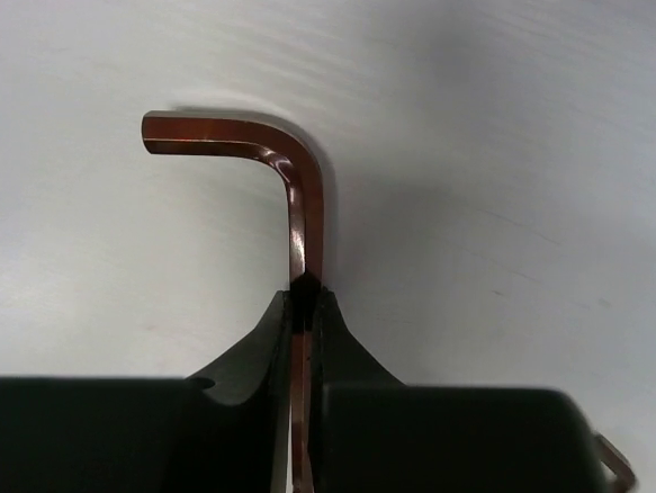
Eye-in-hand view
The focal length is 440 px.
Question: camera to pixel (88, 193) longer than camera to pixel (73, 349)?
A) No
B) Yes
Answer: A) No

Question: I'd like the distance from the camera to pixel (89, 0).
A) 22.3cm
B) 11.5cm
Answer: B) 11.5cm

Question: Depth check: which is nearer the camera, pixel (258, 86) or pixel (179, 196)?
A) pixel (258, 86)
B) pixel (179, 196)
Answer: A) pixel (258, 86)

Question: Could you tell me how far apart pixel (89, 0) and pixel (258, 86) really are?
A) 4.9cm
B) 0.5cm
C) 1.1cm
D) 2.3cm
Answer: A) 4.9cm

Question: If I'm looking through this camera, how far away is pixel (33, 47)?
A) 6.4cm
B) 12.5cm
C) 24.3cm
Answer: B) 12.5cm

